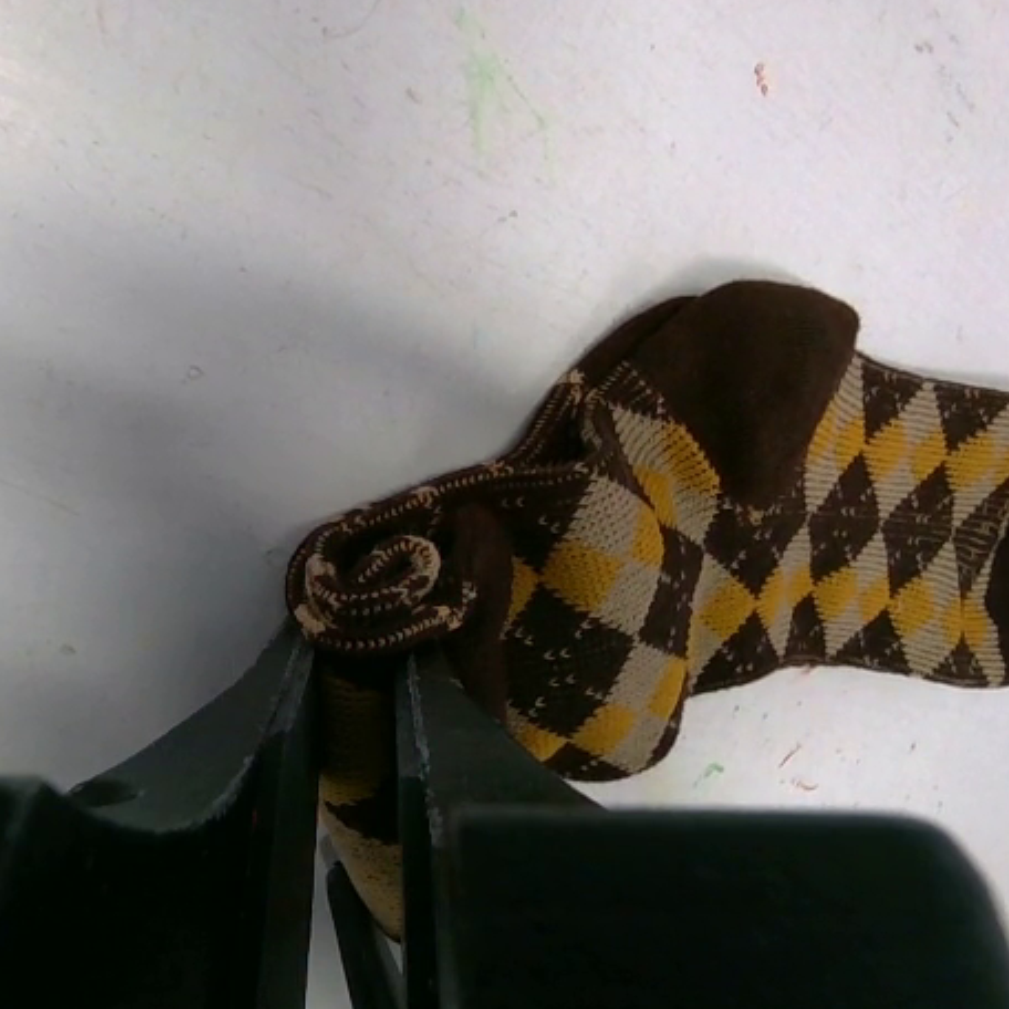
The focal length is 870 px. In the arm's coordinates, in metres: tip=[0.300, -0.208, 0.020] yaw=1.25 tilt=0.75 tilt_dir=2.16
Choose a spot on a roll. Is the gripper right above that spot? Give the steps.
Roll: pixel (381, 576)
Where the gripper would land: (335, 611)
Error right in the image ~ -0.001 m
Error up in the image ~ 0.015 m
Image right, in the arm's axes = (cos(yaw), sin(yaw)) = (cos(1.25), sin(1.25)) = (0.315, 0.949)
Image up, in the arm's axes = (-sin(yaw), cos(yaw)) = (-0.949, 0.315)
Move = error right * image right + error up * image up = -0.001 * (0.315, 0.949) + 0.015 * (-0.949, 0.315) = (-0.015, 0.004) m
Target = tip + move = (0.300, -0.208) + (-0.015, 0.004) = (0.285, -0.204) m
Length of the move = sqrt((-0.015)**2 + 0.004**2) = 0.016 m
Lined up (within 0.02 m)? 0.016 < 0.02, so yes
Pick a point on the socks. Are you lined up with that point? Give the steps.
Socks: pixel (802, 516)
Where the gripper would land: (335, 611)
Error right in the image ~ 0.109 m
Error up in the image ~ 0.008 m
Image right, in the arm's axes = (cos(yaw), sin(yaw)) = (cos(1.25), sin(1.25)) = (0.315, 0.949)
Image up, in the arm's axes = (-sin(yaw), cos(yaw)) = (-0.949, 0.315)
Move = error right * image right + error up * image up = 0.109 * (0.315, 0.949) + 0.008 * (-0.949, 0.315) = (0.027, 0.106) m
Target = tip + move = (0.300, -0.208) + (0.027, 0.106) = (0.327, -0.102) m
Length of the move = sqrt(0.027**2 + 0.106**2) = 0.109 m
Lined up (within 0.02 m)? 0.109 >= 0.02, so no
